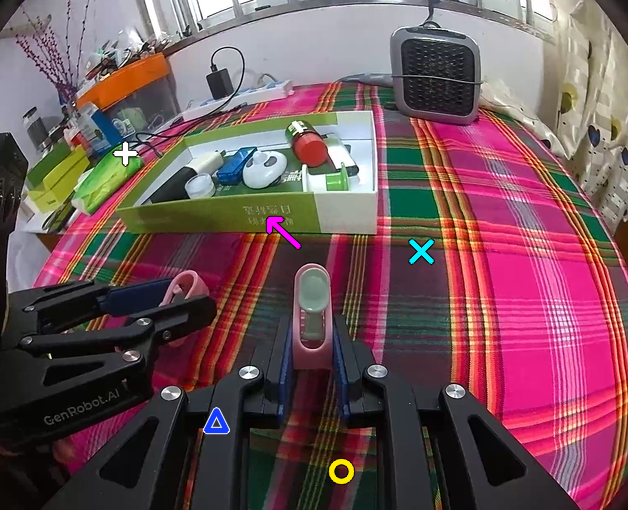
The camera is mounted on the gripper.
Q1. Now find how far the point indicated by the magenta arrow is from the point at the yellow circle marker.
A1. 15.6 centimeters

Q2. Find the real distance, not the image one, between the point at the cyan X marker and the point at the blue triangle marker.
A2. 14.5 centimeters

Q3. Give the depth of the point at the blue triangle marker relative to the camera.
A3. 5.5 centimeters

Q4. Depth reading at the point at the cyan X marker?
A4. 15.4 centimeters

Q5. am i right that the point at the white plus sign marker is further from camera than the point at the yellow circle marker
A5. Yes

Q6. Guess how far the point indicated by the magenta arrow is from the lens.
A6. 17.3 centimeters

